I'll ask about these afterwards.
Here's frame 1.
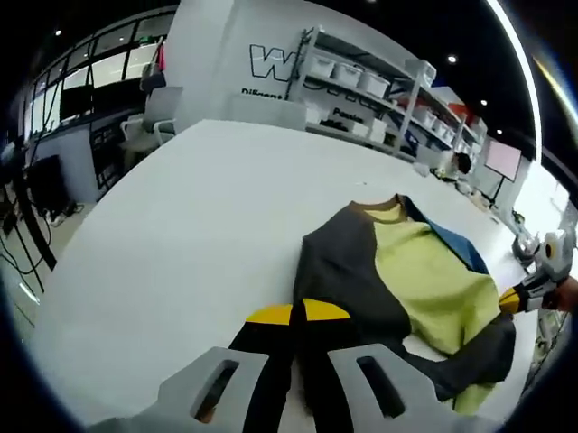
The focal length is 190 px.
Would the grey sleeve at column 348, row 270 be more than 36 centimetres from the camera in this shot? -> nope
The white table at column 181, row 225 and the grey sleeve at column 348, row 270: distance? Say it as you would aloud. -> eighteen centimetres
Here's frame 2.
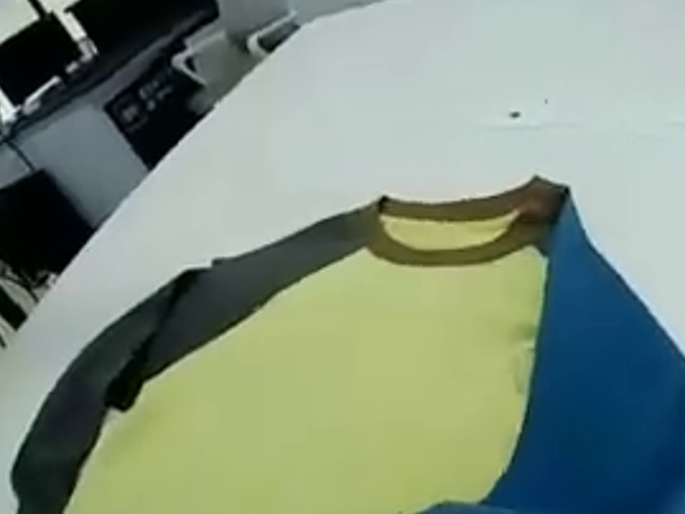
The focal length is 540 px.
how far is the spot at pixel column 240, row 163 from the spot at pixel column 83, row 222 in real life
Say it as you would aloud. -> two hundred eight centimetres
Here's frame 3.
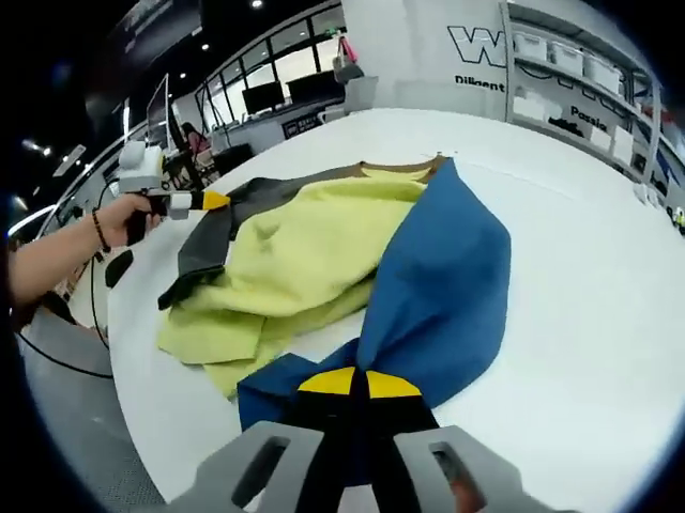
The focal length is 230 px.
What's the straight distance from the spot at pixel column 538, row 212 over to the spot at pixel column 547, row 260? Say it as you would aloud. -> nine centimetres
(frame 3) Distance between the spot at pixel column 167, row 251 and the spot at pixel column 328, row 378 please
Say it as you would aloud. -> thirty-six centimetres
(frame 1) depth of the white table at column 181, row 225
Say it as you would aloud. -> eighteen centimetres
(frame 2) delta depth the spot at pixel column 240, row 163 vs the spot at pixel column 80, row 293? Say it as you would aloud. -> eight centimetres
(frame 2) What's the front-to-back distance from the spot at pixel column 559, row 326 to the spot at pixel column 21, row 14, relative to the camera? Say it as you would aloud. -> three hundred thirty-one centimetres
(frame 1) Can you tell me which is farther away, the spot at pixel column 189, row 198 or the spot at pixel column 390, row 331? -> the spot at pixel column 189, row 198
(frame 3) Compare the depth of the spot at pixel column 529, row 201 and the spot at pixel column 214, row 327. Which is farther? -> the spot at pixel column 529, row 201
